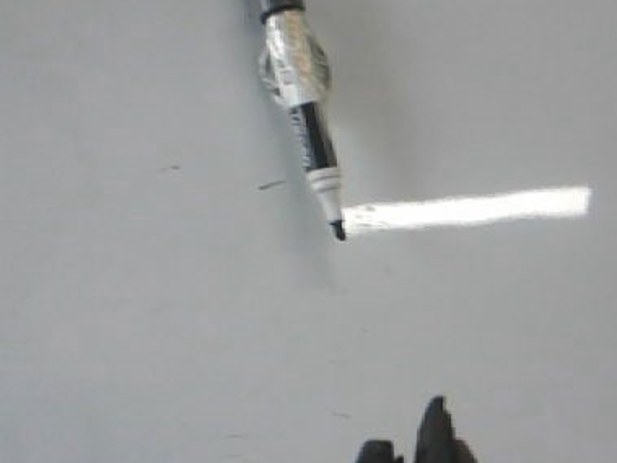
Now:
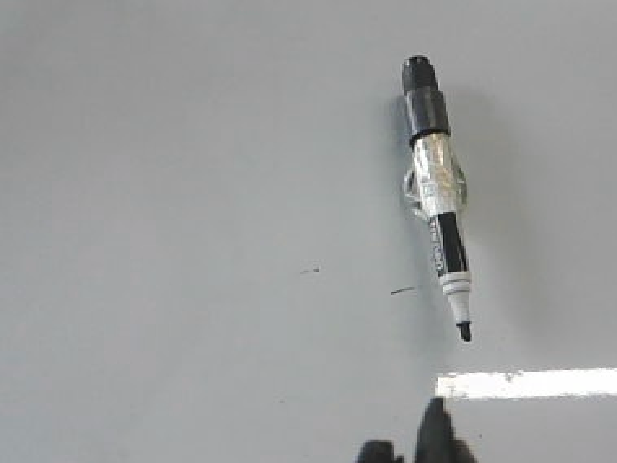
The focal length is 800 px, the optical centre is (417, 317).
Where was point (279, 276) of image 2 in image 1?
[133, 177]
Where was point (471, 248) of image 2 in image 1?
[338, 135]
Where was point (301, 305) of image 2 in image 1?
[162, 208]
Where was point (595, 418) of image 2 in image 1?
[474, 302]
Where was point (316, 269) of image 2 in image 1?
[174, 167]
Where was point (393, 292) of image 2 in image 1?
[260, 188]
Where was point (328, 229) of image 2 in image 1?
[181, 121]
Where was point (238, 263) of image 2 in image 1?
[85, 165]
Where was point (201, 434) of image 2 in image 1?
[70, 352]
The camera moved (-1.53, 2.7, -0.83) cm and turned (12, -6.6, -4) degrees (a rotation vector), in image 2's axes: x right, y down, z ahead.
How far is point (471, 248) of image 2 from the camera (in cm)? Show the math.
Same point in image 1: (338, 135)
Lens distortion: small
Without the rotation = (338, 135) rotated by (-12, 6.6, 4) degrees = (438, 304)
Disparity in y = 304 - 248 = 56 px
Pixels from centre = 304 - 317 = -13 px
Depth = (focal length * move down - pixels from centre * move ahead) / disparity = (800 * 2.7 - (-13) * (-0.83)) / 56 = (2160 - 10.79) / 56 = 2149.21 / 56 = 38.4 cm
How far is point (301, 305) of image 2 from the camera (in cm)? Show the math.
Same point in image 1: (162, 208)
Lens distortion: small
Without the rotation = (162, 208) rotated by (-12, 6.6, 4) degrees = (264, 363)
Disparity in y = 363 - 305 = 58 px
Pixels from centre = 363 - 317 = 46 px
Depth = (focal length * move down - pixels from centre * move ahead) / disparity = (800 * 2.7 - 46 * (-0.83)) / 58 = (2160 - (-38.18)) / 58 = 2198.18 / 58 = 37.9 cm
